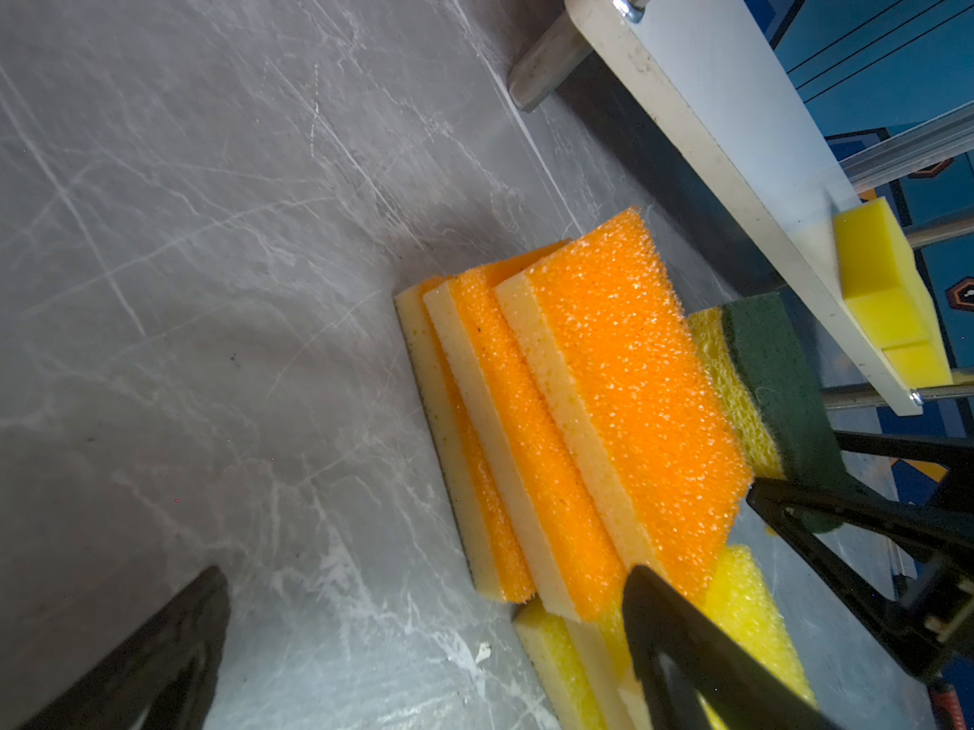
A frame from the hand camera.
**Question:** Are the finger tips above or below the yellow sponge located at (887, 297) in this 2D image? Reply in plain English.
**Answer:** In the 2D image, the finger tips are below the yellow sponge located at (887, 297).

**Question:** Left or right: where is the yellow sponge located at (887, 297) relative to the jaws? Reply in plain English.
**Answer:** Should be right.

